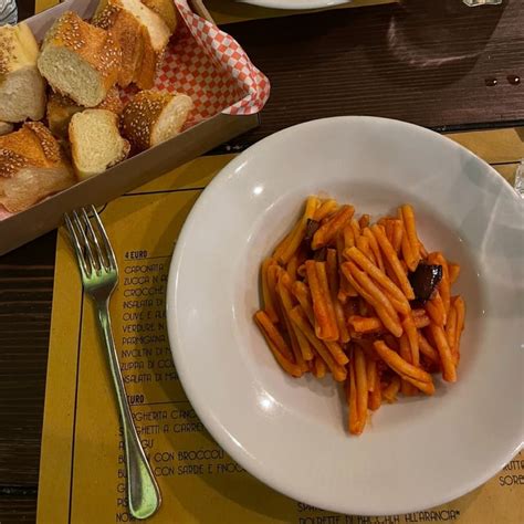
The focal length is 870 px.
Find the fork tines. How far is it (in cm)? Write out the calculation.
Pixel: (90, 241)
Edge pixels: (77, 210), (102, 271)
Size in the image = sqrt((102 - 77)^2 + (271 - 210)^2) = 66 px
Real size: about 4.2 cm
Depth = focal length * real size / size in the image = 870 * 4.2 / 66 = 55.4 cm
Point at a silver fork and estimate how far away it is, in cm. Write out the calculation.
Pixel: (100, 294)
Edge pixels: (82, 208), (146, 517)
Size in the image = sqrt((146 - 82)^2 + (517 - 208)^2) = 316 px
Real size: about 20.1 cm
Depth = focal length * real size / size in the image = 870 * 20.1 / 316 = 55.3 cm
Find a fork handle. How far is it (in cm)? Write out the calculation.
Pixel: (132, 442)
Edge pixels: (101, 303), (147, 515)
Size in the image = sqrt((147 - 101)^2 + (515 - 303)^2) = 217 px
Real size: about 12.8 cm
Depth = focal length * real size / size in the image = 870 * 12.8 / 217 = 51.3 cm
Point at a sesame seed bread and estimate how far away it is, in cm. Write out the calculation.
Pixel: (80, 60)
Edge pixels: (58, 19), (102, 100)
Size in the image = sqrt((102 - 58)^2 + (100 - 19)^2) = 92 px
Real size: about 5.8 cm
Depth = focal length * real size / size in the image = 870 * 5.8 / 92 = 54.8 cm
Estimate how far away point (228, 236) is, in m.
0.525
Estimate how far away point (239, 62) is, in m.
0.553
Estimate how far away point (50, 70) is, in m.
0.551
